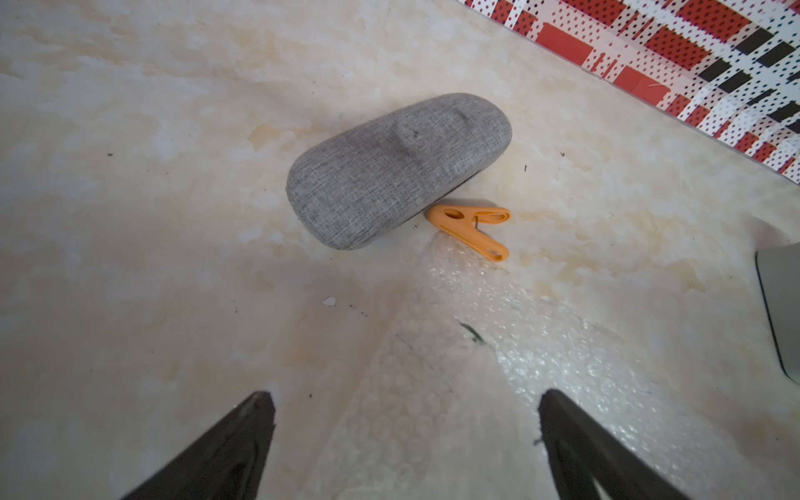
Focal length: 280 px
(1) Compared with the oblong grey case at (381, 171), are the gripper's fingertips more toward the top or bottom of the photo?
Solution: bottom
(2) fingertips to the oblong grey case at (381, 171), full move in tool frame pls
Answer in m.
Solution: 0.012 m to the left, then 0.054 m up, then 0.090 m forward
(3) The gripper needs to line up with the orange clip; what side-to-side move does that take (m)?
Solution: 0.033 m to the right
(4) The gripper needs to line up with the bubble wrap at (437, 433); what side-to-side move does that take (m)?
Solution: 0.018 m to the right
